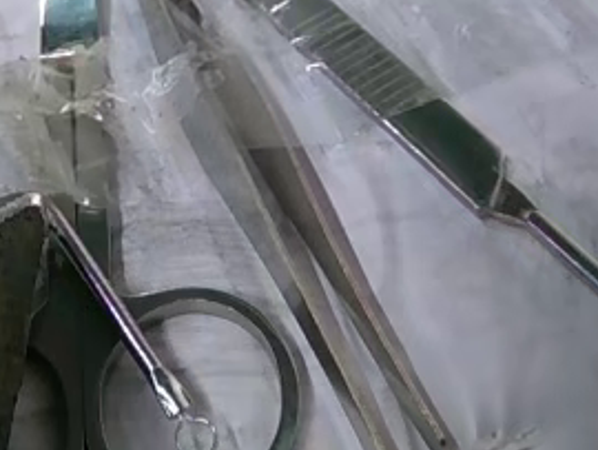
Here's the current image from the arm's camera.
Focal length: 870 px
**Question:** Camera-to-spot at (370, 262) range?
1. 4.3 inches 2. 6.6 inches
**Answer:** 1. 4.3 inches

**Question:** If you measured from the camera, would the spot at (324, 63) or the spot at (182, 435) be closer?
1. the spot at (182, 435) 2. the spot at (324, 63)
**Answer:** 1. the spot at (182, 435)

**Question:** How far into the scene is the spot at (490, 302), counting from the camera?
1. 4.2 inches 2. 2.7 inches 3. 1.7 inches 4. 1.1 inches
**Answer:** 1. 4.2 inches

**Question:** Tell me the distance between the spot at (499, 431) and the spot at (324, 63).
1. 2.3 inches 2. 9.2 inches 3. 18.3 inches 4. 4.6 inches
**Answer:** 1. 2.3 inches

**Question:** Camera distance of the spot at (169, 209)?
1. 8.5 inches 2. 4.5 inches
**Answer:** 2. 4.5 inches

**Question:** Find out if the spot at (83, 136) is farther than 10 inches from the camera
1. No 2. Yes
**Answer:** 1. No

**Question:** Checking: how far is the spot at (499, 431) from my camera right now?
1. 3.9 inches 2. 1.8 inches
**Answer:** 1. 3.9 inches

